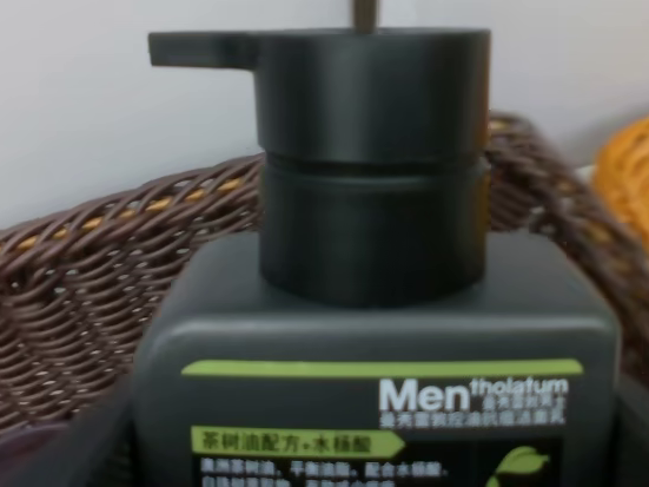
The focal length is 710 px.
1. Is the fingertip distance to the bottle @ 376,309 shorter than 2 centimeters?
No
